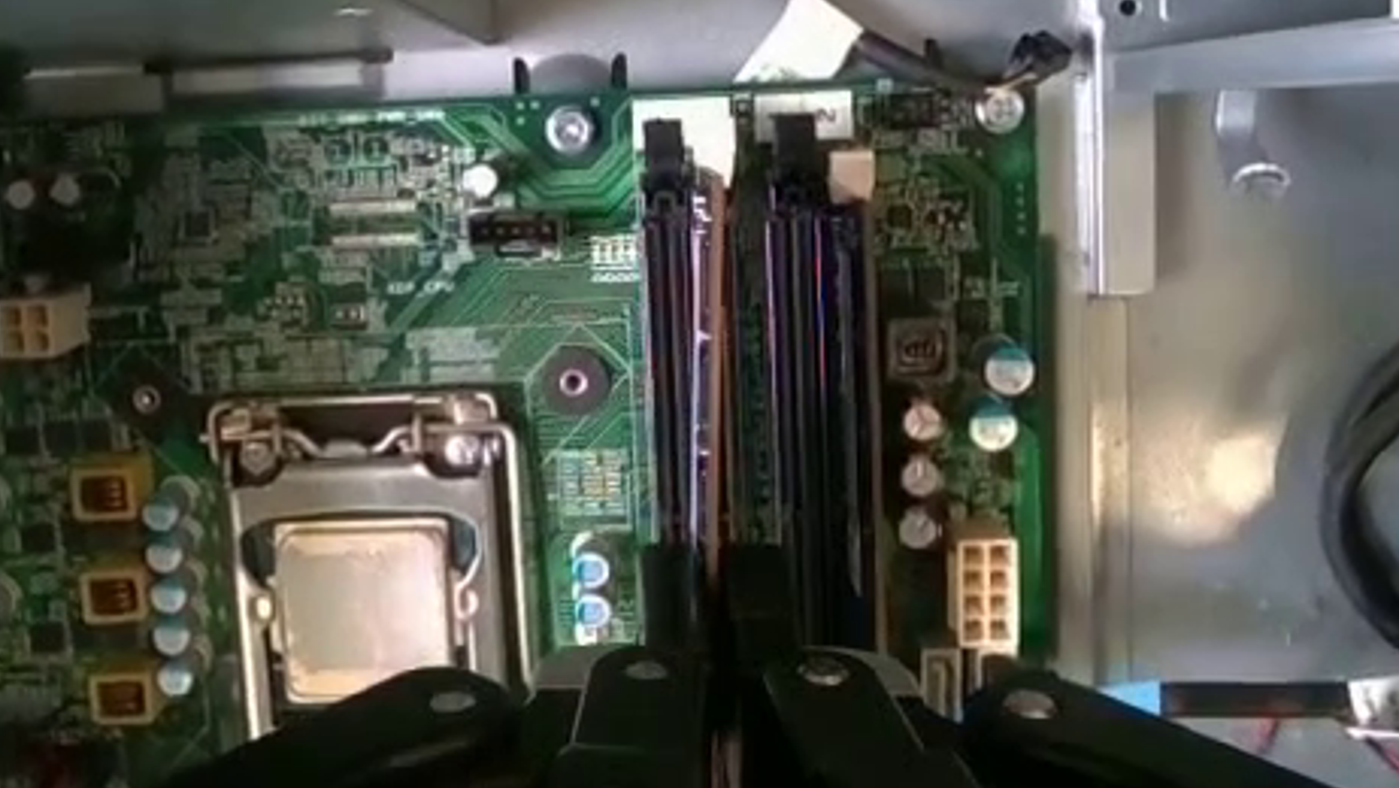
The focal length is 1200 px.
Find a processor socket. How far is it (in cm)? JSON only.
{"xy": [377, 504], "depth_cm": 20.5}
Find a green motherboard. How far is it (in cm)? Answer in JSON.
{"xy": [7, 389], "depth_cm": 20.9}
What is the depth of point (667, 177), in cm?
19.7
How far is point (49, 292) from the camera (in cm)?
20.1
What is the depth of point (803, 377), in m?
0.194
